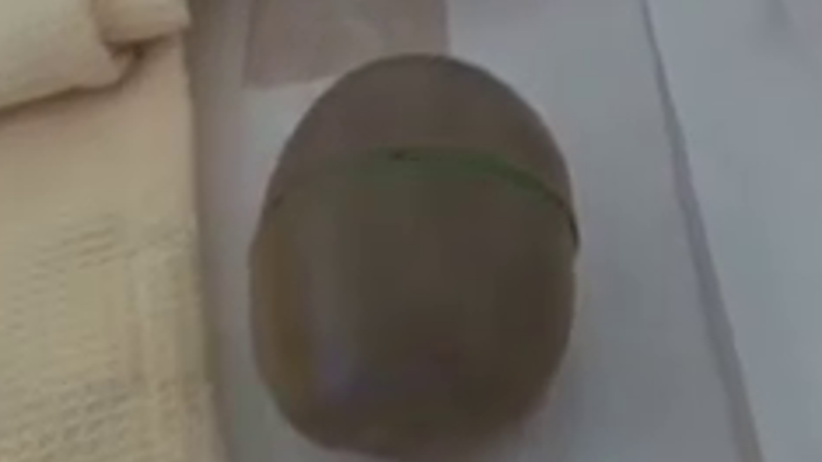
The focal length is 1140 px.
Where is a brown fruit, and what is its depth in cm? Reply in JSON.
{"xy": [414, 236], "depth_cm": 16.1}
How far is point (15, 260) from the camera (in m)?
0.22
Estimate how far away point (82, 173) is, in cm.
23.0
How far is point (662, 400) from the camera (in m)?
0.19
